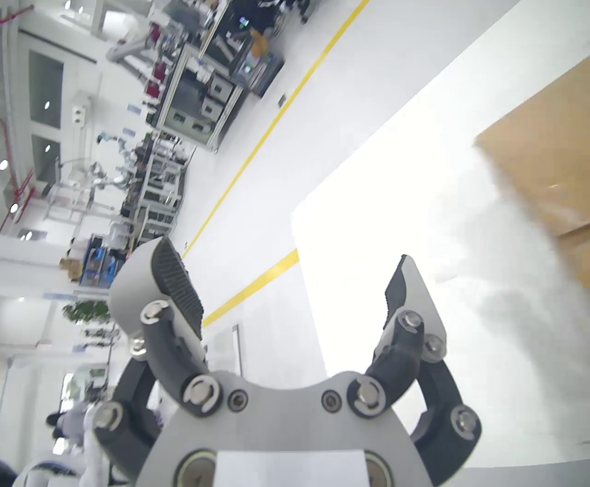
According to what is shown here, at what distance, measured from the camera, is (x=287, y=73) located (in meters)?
2.169

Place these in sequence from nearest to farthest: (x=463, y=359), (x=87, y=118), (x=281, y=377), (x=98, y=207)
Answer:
1. (x=463, y=359)
2. (x=281, y=377)
3. (x=98, y=207)
4. (x=87, y=118)

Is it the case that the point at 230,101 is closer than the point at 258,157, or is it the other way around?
the point at 258,157

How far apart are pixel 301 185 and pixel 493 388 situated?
5.041 ft

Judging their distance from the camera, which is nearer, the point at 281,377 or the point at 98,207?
the point at 281,377

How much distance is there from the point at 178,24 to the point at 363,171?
9.847 feet

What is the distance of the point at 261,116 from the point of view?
2.412 metres

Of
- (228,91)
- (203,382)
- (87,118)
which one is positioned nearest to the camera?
(203,382)

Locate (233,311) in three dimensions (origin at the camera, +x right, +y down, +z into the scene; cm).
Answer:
(-50.2, 60.3, 204.3)

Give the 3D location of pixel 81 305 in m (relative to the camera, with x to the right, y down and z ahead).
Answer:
(-5.073, 1.448, 5.130)

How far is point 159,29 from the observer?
242.7 centimetres

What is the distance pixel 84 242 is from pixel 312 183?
241.94 inches

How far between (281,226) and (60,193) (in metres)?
5.373

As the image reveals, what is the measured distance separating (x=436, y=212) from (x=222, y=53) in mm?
3117

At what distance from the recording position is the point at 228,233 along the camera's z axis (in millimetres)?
2446

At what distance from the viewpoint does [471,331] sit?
0.295 m

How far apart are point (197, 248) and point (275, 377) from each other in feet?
7.383

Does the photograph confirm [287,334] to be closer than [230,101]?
Yes

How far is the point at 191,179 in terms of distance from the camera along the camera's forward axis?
4.251 meters

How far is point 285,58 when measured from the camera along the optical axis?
2.268m

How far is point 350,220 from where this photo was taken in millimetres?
498

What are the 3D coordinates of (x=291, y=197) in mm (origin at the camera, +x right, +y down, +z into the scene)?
(32, -375, 1708)

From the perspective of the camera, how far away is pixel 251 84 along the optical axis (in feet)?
7.874
